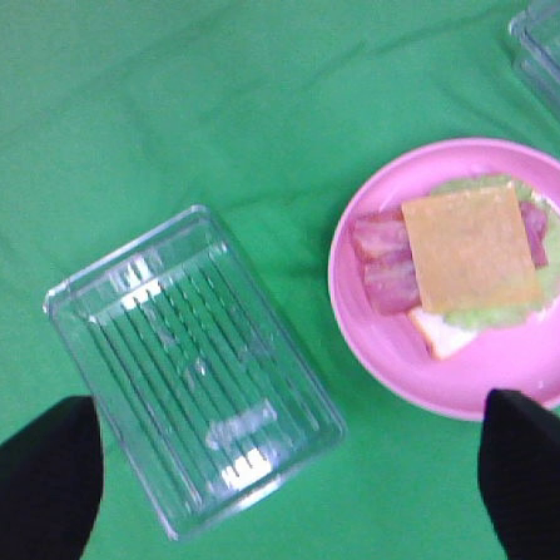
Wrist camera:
By how much, and which way, is the plate located at (548, 357) off to the side of the gripper? [millimeters] No need to be exact. Use signs: + is right. -> 191
how much further forward from the gripper tips to the plate located at (548, 357)
[millimeters] No need to be exact. -> 292
